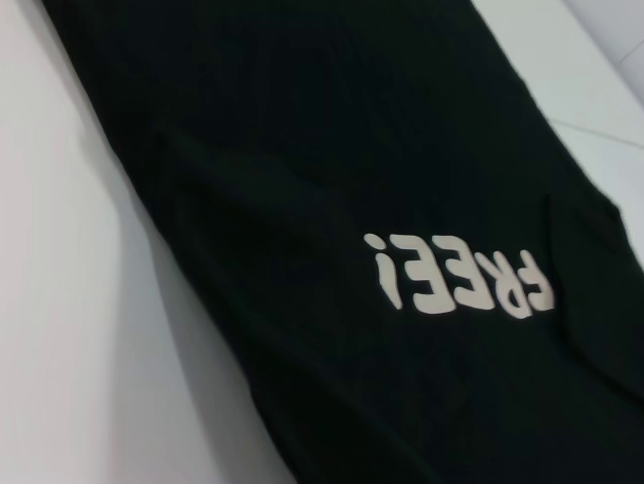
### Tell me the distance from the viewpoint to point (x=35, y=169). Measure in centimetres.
25.6 cm

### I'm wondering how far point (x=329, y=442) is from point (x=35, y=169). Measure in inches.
6.4 in

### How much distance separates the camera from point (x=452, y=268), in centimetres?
39.2 cm

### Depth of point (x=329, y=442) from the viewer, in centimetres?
25.2 cm

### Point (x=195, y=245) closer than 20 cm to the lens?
No

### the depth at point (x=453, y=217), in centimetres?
43.0 cm

